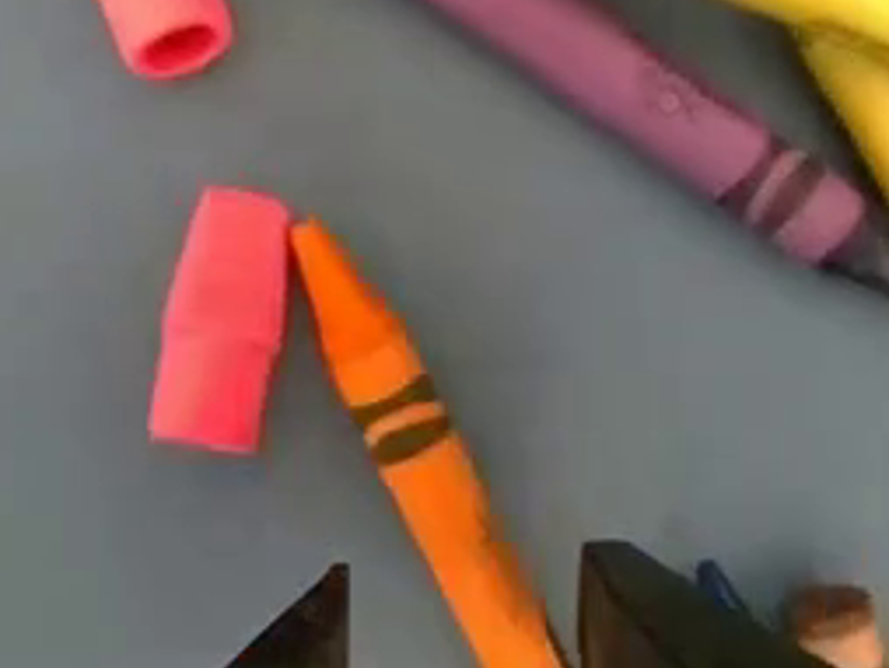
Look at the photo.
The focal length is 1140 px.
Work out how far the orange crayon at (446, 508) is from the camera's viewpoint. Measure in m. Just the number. 0.110
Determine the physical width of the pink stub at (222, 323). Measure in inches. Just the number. 0.4
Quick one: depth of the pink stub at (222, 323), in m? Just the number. 0.103
